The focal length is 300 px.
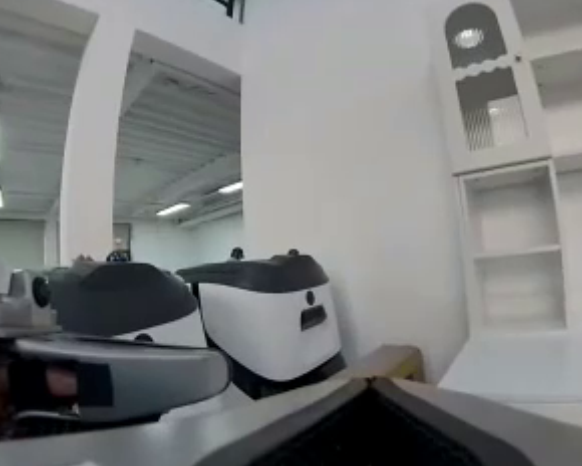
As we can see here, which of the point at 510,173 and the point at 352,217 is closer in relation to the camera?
the point at 510,173

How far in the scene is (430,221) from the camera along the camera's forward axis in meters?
1.06

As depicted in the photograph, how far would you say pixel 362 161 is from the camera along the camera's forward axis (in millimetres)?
1288

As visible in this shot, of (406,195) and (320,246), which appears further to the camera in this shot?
(320,246)

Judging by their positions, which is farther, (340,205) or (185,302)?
(340,205)

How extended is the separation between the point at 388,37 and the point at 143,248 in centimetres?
658.1

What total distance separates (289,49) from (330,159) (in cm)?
80.6

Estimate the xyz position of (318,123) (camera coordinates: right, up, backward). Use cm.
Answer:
(11.9, 54.7, -148.1)

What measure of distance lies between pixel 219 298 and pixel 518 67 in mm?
1152

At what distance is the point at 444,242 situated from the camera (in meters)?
1.02

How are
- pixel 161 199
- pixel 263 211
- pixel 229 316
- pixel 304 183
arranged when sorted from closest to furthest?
pixel 229 316, pixel 304 183, pixel 263 211, pixel 161 199

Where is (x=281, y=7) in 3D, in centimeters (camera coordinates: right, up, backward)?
(-13.6, 146.3, -176.5)

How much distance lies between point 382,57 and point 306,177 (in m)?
0.68

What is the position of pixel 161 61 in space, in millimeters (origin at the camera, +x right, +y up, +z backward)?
(-877, 1073, -1837)

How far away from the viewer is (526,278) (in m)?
0.82

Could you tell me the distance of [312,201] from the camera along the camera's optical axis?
148.2cm

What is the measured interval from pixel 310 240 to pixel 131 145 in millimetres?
2934

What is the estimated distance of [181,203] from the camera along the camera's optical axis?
18.622 feet

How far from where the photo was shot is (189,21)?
1.76 metres

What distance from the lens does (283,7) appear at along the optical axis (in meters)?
1.75

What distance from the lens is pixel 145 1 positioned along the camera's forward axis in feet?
5.05

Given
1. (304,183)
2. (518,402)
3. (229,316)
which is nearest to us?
(518,402)

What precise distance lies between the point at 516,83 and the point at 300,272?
929 millimetres
